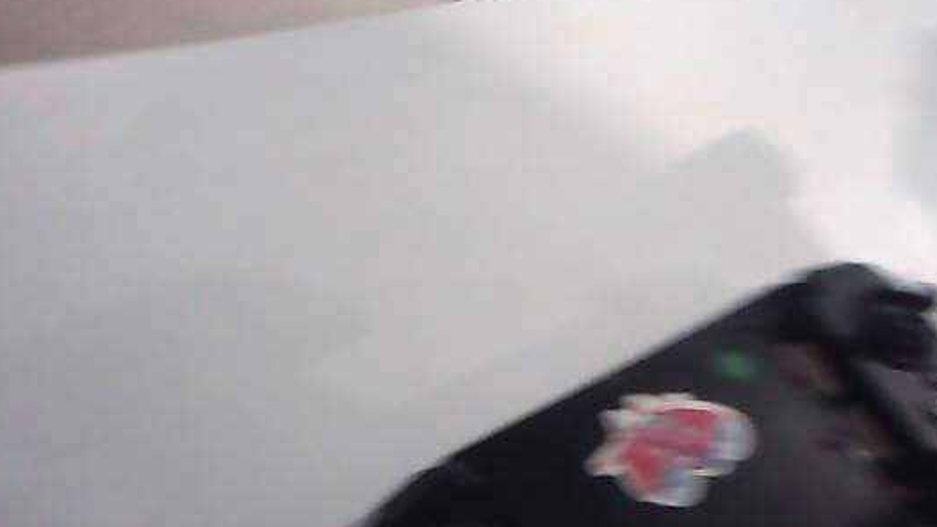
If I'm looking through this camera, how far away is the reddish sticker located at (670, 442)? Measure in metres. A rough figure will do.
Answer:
0.24
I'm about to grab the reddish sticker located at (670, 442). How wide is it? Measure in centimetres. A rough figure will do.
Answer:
4
